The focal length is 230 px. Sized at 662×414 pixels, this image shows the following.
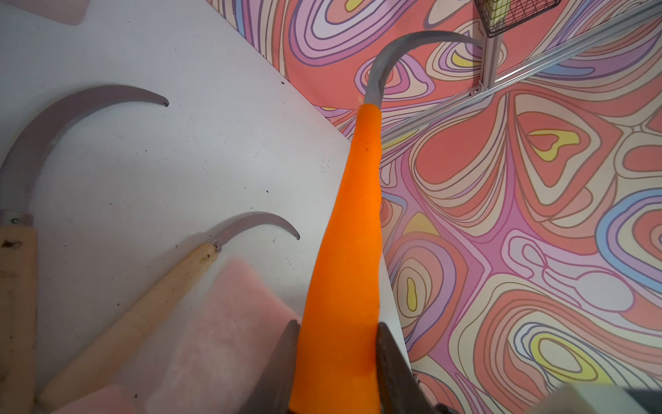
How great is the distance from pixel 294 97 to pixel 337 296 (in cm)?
52.4

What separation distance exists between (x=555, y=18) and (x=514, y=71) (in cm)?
12.9

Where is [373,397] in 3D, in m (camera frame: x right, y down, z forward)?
(0.013, 0.057, 0.073)

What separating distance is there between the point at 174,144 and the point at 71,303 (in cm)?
15.1

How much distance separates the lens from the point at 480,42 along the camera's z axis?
0.598 m

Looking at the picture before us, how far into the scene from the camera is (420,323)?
0.708m

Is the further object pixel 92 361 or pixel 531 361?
pixel 531 361

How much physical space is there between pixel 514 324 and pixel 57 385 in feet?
2.652

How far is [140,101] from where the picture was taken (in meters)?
0.225

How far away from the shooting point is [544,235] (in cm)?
60.3

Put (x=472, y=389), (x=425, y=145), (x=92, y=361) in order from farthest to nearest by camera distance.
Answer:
(x=425, y=145)
(x=472, y=389)
(x=92, y=361)

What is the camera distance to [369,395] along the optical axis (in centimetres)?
7.2

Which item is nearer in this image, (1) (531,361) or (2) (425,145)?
(1) (531,361)

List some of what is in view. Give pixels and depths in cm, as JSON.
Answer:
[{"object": "orange sickle", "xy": [358, 215], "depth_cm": 10.1}]

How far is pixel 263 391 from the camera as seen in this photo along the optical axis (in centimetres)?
6.2

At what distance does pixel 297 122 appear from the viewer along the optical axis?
50.6cm

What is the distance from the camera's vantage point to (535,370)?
0.566 metres

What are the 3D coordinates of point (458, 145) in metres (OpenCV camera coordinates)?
(0.407, -0.177, 0.750)
